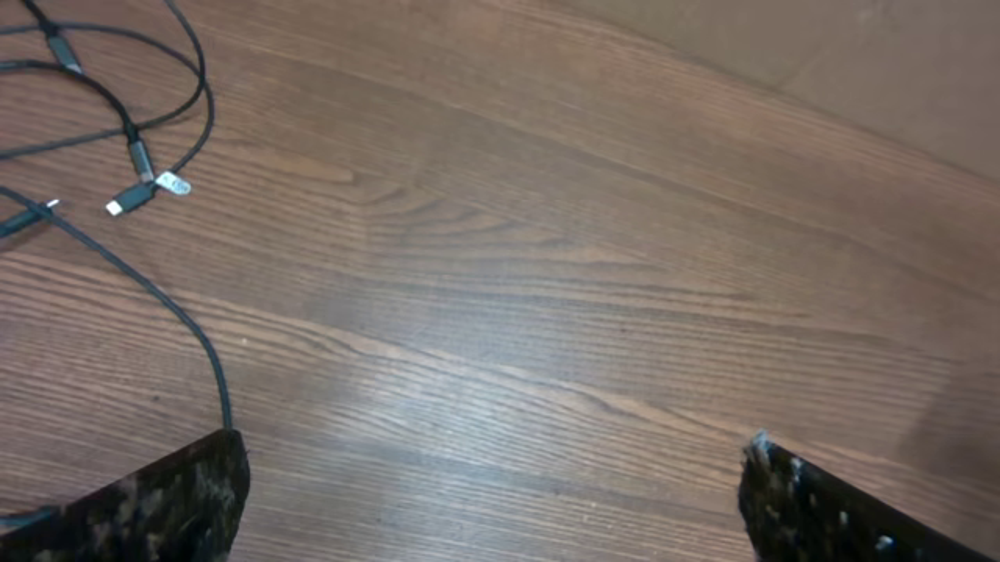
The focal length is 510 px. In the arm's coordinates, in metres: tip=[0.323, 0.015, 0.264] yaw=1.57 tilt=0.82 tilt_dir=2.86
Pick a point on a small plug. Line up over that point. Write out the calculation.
Small plug: pixel (133, 197)
Spot straight below the gripper: (381, 453)
Error right in the image ≈ -0.178 m
Error up in the image ≈ 0.160 m
Image right, in the arm's axes = (cos(yaw), sin(yaw)) = (cos(1.57), sin(1.57)) = (0.001, 1.000)
Image up, in the arm's axes = (-sin(yaw), cos(yaw)) = (-1.000, 0.001)
Move = error right × image right + error up × image up = -0.178 × (0.001, 1.000) + 0.160 × (-1.000, 0.001) = (-0.160, -0.178) m
Target = tip + move = (0.323, 0.015) + (-0.160, -0.178) = (0.163, -0.163) m
Length of the move = √((-0.160)² + (-0.178)²) = 0.239 m
Lined up already (within 0.02 m)? 0.239 ≥ 0.02, so no
